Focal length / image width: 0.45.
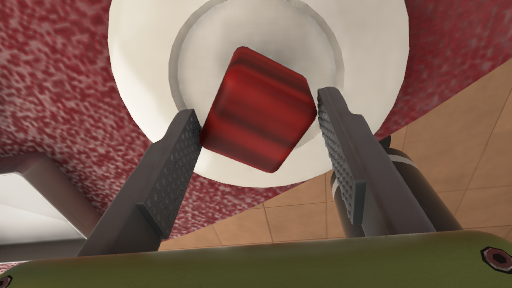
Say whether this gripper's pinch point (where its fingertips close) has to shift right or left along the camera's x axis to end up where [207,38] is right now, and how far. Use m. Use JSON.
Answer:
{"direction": "left", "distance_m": 0.035}

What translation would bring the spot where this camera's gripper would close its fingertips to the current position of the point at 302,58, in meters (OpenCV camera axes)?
(0.033, -0.042, 0.031)

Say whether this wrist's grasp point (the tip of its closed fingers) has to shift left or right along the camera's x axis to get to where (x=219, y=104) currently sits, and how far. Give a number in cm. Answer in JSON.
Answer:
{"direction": "left", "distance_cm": 1.8}

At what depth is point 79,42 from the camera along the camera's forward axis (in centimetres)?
19.5

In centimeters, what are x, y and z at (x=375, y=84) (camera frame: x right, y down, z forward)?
(8.8, -4.4, 17.7)

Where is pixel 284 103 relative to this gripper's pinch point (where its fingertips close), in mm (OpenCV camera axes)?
(13, 1, -31)

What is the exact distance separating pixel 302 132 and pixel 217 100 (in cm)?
4.5

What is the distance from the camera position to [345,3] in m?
0.147

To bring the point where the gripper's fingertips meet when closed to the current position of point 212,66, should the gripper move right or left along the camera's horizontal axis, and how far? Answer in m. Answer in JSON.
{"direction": "left", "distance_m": 0.034}

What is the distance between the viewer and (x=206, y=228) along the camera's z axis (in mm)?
1661

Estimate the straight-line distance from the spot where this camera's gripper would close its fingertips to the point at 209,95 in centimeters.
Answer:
6.7

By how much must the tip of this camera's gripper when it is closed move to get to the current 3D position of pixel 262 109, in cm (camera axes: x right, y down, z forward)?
(0.2, 0.4, -3.0)

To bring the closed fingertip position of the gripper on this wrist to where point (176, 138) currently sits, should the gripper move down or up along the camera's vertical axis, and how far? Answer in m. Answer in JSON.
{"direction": "down", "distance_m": 0.018}

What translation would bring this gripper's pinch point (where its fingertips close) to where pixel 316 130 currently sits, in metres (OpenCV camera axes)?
(0.051, 0.009, 0.061)

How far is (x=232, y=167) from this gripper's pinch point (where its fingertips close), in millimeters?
99

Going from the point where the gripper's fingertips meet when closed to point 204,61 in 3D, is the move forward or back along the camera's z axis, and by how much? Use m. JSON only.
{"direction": "forward", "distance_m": 0.035}

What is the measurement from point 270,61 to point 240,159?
0.195 feet

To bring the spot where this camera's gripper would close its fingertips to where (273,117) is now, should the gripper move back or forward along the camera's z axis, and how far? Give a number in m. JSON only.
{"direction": "back", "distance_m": 0.027}

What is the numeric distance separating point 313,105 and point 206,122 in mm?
55

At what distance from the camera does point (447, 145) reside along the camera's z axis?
117.5 cm
